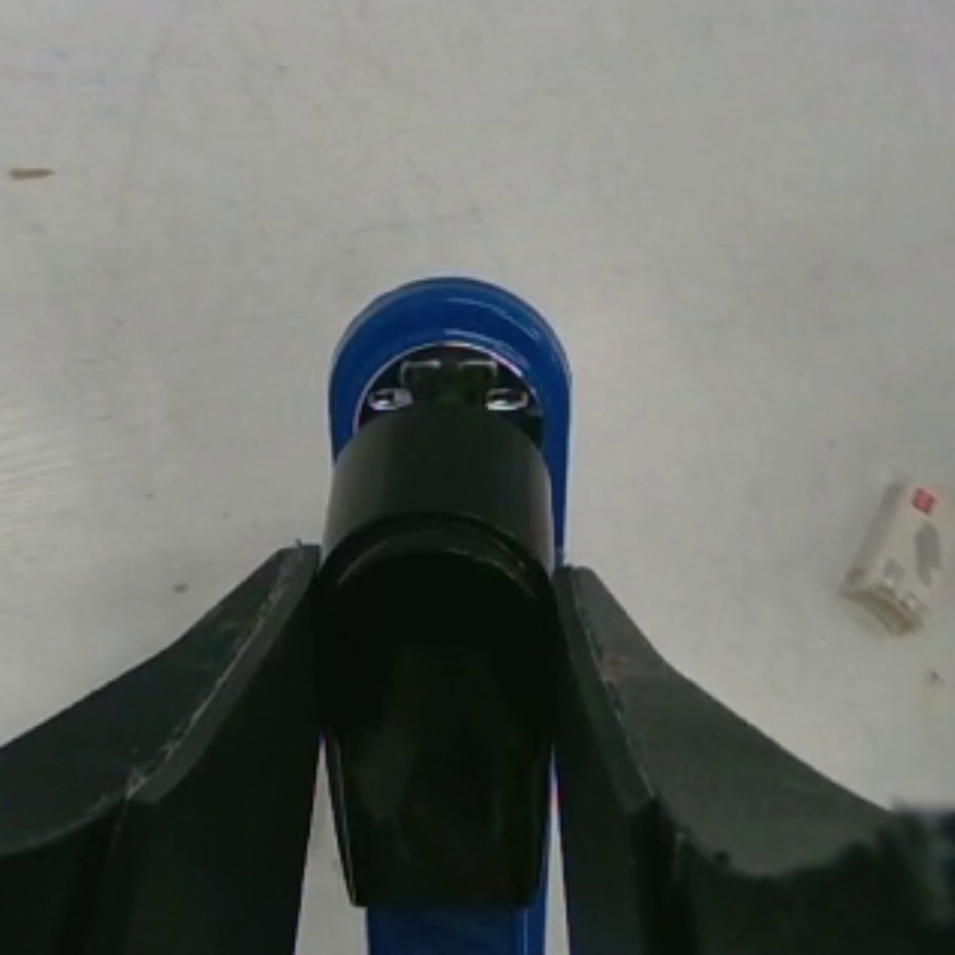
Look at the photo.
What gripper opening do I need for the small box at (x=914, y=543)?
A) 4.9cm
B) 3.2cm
B
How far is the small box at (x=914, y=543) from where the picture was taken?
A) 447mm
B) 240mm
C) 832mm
A
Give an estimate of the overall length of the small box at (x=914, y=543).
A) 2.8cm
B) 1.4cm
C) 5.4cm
C
